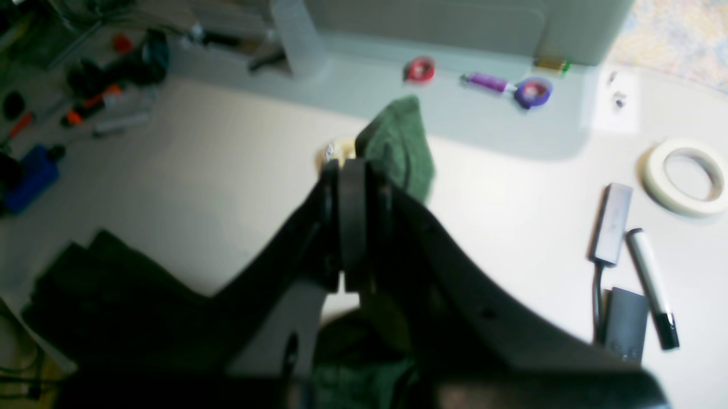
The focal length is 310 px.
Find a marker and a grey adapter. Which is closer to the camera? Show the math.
Marker: pixel (652, 287), depth ≈ 36.8 cm
Grey adapter: pixel (611, 225), depth ≈ 40.6 cm
Compare the depths: 36.8 < 40.6
Closer: marker
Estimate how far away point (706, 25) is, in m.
0.54
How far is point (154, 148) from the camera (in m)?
0.61
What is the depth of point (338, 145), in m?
0.52
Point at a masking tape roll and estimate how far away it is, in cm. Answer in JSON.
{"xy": [685, 176], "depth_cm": 42.6}
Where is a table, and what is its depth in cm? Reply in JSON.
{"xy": [198, 170], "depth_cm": 57.4}
